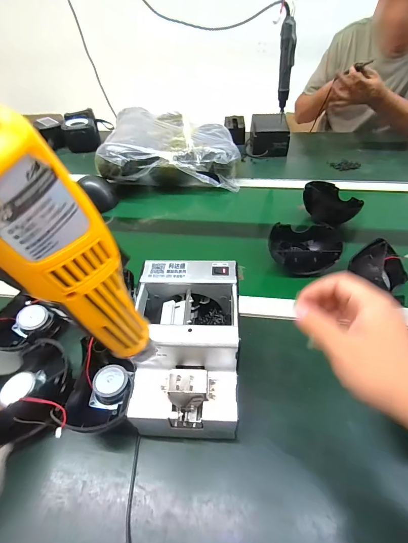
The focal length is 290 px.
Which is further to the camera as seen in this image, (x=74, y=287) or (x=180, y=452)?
(x=180, y=452)

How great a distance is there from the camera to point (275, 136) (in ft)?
3.017

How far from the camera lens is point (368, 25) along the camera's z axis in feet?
3.107

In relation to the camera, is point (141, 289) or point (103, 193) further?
point (103, 193)

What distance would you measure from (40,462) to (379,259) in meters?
0.584

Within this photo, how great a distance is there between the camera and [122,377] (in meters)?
0.380

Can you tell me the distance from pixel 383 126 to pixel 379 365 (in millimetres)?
1129

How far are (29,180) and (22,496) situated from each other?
1.395ft

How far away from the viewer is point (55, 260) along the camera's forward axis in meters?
0.114

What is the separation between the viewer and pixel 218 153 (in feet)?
2.512

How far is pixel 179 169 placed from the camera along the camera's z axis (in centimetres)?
77.5

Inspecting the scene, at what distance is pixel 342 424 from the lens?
38.0cm

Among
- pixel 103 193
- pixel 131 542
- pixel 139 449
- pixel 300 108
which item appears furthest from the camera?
pixel 300 108

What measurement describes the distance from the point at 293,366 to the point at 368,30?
1144 millimetres

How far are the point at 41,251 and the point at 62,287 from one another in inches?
0.93

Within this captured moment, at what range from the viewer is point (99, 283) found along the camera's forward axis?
0.465 feet

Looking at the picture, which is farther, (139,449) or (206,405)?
(139,449)

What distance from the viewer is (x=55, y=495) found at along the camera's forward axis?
342 millimetres

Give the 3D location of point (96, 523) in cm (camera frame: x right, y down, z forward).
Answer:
(-11.8, 27.7, 32.0)

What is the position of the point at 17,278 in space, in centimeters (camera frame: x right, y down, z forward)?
(-7.2, 0.3, 11.3)

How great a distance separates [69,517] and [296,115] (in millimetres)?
1393

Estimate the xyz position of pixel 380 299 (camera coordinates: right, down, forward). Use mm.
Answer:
(155, 24, 254)

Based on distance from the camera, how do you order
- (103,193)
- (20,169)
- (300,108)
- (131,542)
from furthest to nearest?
(300,108) > (103,193) > (131,542) > (20,169)
